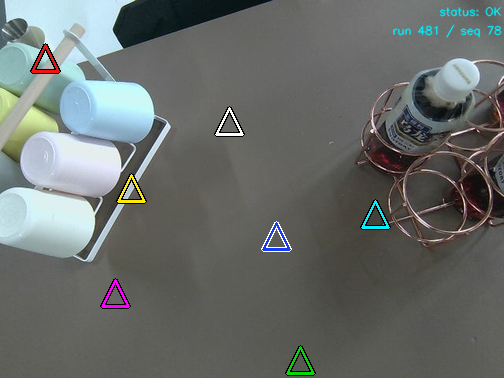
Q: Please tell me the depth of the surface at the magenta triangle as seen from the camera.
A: It's 48.6 cm away.
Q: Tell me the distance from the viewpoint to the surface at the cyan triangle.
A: The surface at the cyan triangle sits about 48.2 cm away.
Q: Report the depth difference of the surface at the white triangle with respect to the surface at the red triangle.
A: Looks like 12.4 cm.
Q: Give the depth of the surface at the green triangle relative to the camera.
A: I'd say 43.9 cm.
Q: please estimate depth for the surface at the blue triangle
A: Depth: 48.6 cm.
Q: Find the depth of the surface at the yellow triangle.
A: That's 52.4 cm.
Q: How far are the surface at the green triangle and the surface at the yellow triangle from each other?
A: They're about 32.2 cm apart.
